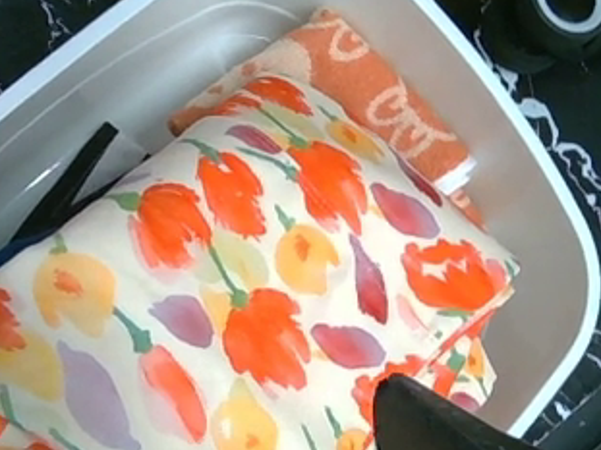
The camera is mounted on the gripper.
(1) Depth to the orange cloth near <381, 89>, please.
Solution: About 0.404 metres.
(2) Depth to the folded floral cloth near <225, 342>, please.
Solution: About 0.274 metres.
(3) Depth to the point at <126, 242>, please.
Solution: About 0.252 metres.
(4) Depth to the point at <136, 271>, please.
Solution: About 0.252 metres.
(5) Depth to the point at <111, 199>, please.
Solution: About 0.261 metres.
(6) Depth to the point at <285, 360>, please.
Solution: About 0.293 metres.
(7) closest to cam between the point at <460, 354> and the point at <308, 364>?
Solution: The point at <308, 364>.
